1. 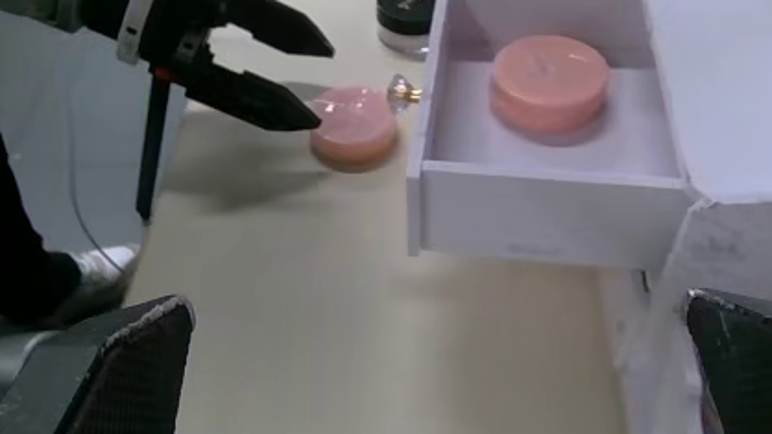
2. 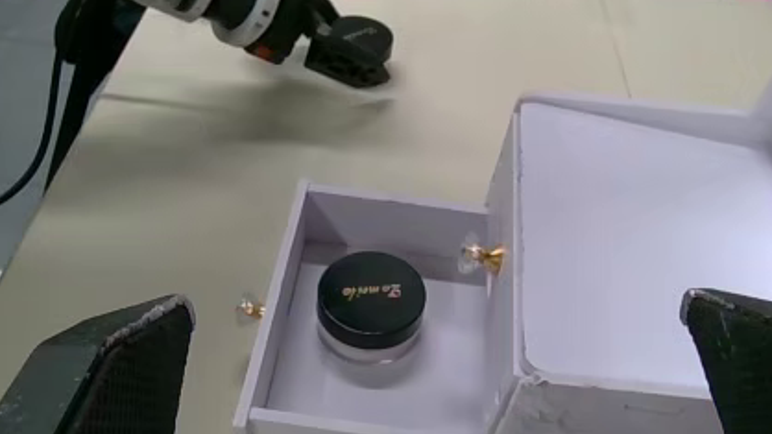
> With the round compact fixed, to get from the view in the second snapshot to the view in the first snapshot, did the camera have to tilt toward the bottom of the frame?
yes
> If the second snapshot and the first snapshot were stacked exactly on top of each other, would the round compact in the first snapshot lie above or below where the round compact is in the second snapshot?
above
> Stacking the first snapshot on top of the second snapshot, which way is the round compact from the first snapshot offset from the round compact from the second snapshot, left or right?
right
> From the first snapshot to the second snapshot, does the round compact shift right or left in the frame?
left
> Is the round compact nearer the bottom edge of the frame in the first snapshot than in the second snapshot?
no
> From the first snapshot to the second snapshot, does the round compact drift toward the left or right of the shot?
left
